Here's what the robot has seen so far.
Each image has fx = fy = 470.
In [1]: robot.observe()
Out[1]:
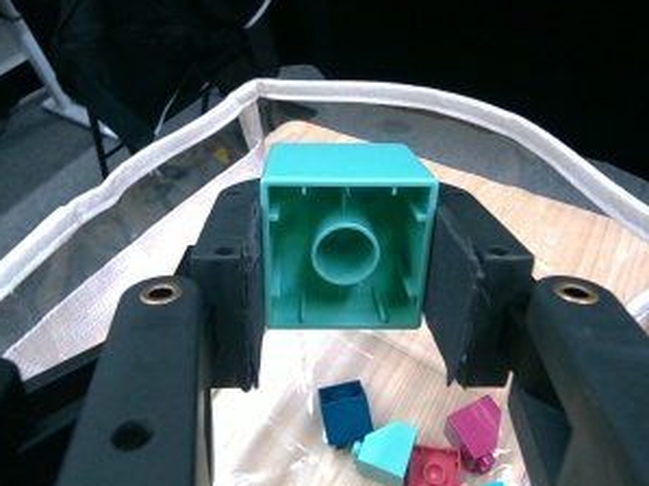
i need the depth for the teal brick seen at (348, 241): 114mm
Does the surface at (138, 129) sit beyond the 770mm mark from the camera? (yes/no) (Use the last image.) Yes
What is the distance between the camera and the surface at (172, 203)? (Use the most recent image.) 250mm
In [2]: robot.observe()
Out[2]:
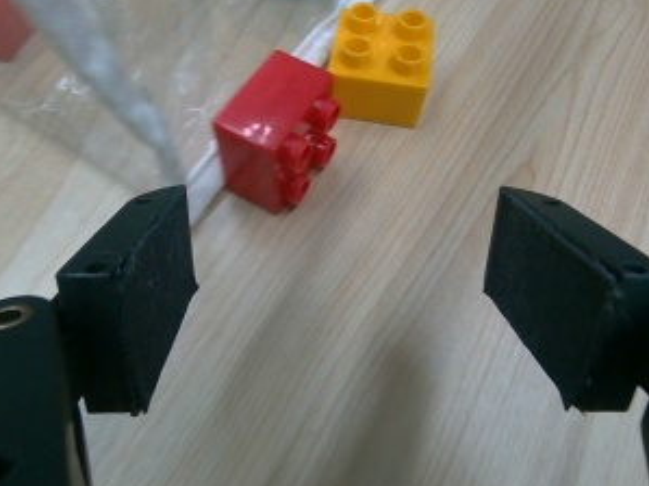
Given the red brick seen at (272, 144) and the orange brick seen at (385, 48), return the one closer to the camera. The red brick
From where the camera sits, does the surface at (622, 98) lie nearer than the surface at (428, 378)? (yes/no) No
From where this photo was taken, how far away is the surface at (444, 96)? 168mm
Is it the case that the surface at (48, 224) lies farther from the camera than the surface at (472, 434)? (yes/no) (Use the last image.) Yes
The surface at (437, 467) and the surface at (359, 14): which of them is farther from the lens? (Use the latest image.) The surface at (359, 14)
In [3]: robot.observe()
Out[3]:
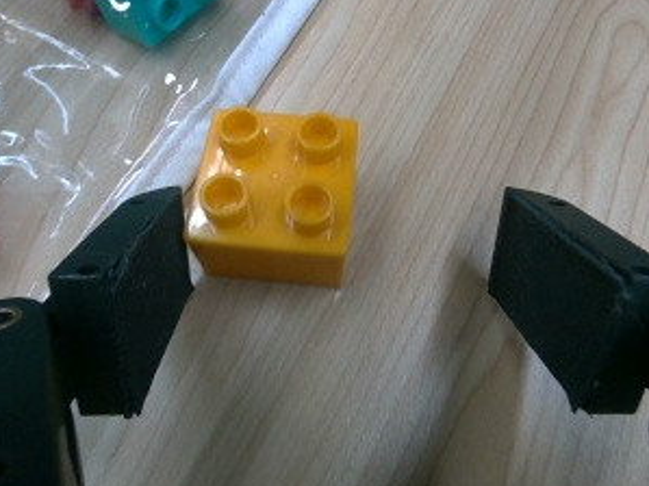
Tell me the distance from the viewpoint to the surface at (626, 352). 68mm
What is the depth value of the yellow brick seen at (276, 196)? 92mm
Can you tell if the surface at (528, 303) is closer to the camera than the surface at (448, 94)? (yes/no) Yes
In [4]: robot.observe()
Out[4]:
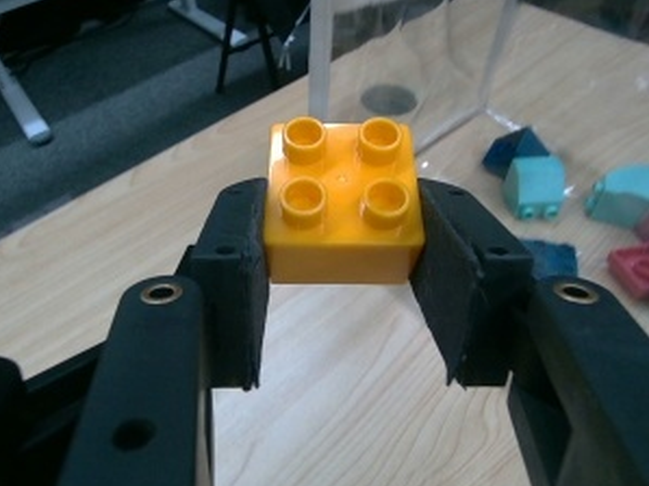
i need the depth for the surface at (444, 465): 242mm
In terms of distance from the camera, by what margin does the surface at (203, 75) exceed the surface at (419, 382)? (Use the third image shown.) 34mm
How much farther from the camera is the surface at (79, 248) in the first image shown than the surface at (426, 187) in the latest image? 105mm
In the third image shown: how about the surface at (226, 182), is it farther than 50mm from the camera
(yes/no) Yes
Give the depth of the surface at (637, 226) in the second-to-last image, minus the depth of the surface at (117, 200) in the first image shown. -105mm
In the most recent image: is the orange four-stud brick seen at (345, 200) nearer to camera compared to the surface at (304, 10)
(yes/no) Yes
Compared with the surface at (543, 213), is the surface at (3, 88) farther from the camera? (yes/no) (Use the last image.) Yes
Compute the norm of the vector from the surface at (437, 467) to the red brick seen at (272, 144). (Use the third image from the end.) 88mm
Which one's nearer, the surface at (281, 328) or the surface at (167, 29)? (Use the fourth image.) The surface at (281, 328)
